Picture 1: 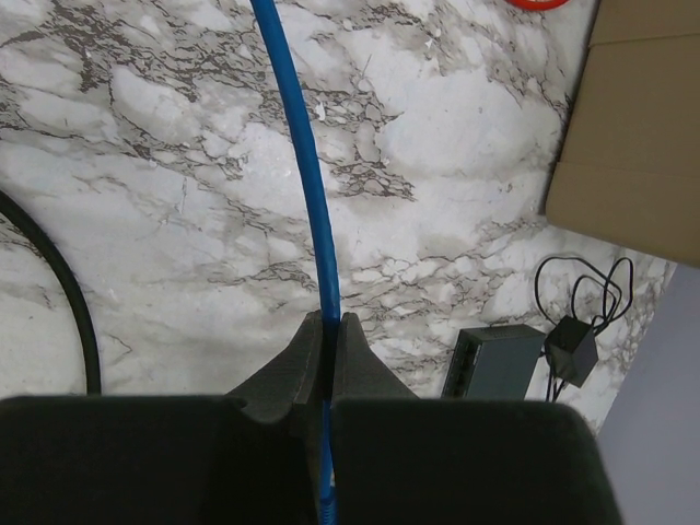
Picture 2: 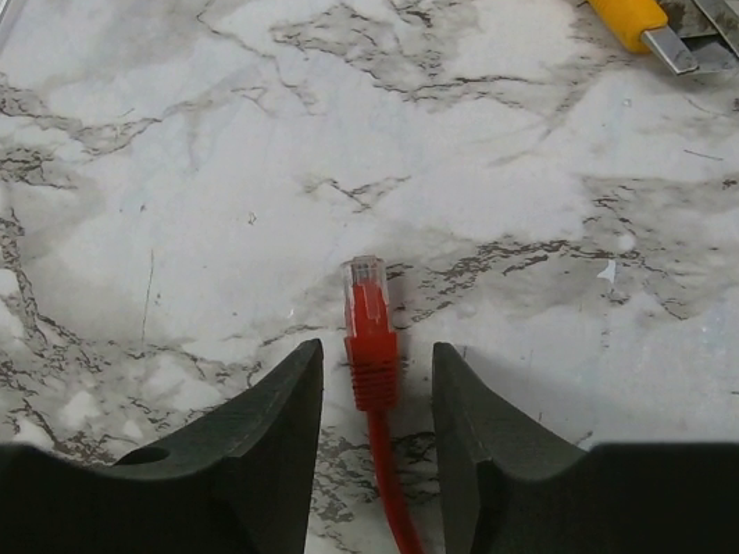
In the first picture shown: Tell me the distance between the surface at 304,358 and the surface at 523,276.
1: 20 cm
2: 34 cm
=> 2
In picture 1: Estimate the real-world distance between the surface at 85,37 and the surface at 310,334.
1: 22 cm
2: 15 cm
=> 2
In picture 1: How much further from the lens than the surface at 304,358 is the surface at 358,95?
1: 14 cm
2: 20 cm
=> 1
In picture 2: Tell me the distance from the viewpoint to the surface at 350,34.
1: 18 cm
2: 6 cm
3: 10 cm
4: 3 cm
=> 1
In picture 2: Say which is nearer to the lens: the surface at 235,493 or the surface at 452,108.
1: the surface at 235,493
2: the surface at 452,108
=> 1
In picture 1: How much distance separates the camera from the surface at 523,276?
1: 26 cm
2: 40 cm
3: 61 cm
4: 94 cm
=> 2
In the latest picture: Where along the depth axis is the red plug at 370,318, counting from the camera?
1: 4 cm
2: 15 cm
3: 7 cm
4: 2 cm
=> 2
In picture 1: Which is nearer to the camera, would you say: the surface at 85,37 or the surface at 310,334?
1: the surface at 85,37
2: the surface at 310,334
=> 2
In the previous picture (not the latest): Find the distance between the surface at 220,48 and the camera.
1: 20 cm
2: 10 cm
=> 1
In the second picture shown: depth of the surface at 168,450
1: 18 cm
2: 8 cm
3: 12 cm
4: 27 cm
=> 2
